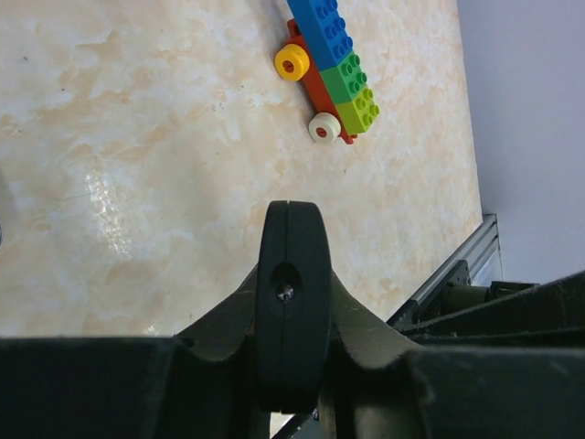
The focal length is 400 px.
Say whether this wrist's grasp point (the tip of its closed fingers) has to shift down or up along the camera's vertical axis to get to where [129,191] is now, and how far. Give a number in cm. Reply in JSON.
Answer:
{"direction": "up", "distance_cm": 3.6}

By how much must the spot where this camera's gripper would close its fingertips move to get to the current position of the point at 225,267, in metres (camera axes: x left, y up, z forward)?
(0.050, -0.016, 0.140)

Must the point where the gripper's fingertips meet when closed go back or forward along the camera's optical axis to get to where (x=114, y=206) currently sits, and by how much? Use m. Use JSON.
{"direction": "forward", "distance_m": 0.080}

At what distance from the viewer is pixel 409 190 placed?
0.516 metres

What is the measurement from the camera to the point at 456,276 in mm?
612

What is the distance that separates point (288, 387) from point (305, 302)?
0.052 feet

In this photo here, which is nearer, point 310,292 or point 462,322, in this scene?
point 310,292

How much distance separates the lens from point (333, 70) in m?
0.322

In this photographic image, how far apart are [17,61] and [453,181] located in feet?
1.963

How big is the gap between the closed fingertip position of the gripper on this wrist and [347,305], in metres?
0.052

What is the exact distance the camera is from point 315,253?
0.271ft

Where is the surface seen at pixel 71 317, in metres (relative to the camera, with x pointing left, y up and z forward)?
(0.119, -0.053, 0.211)

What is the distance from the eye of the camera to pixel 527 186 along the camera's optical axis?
29.21 inches

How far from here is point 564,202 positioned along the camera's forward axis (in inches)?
28.02

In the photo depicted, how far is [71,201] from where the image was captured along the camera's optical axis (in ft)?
0.694

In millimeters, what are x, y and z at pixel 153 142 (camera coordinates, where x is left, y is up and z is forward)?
(87, 48, 248)

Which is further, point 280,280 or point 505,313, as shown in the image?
point 505,313

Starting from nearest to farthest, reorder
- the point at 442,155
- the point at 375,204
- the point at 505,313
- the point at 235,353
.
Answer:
the point at 235,353
the point at 505,313
the point at 375,204
the point at 442,155

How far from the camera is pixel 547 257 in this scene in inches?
29.89

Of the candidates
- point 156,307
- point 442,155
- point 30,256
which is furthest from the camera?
point 442,155

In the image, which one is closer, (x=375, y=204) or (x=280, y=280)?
(x=280, y=280)

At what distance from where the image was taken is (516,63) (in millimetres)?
691

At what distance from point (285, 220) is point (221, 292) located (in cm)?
21.2

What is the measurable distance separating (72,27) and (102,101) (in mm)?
40

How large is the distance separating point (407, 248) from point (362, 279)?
0.363 ft

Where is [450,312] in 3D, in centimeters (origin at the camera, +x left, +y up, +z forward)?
(-22.1, -13.0, 55.0)

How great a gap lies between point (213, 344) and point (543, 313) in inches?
5.23
